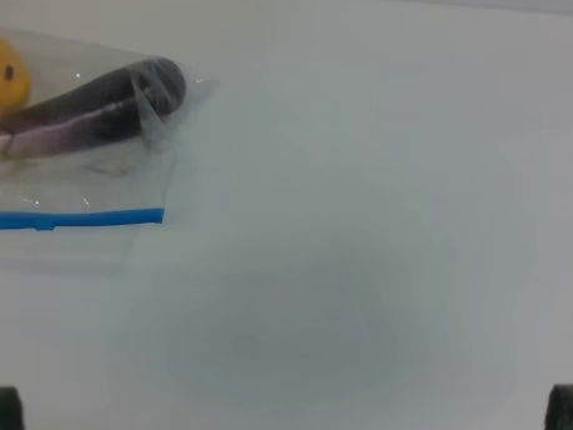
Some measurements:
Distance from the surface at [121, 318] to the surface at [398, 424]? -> My estimate is 175 mm.
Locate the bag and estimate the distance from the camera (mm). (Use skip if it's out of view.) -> [24, 181], 519 mm
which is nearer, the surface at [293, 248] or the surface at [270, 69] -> The surface at [293, 248] sits closer.
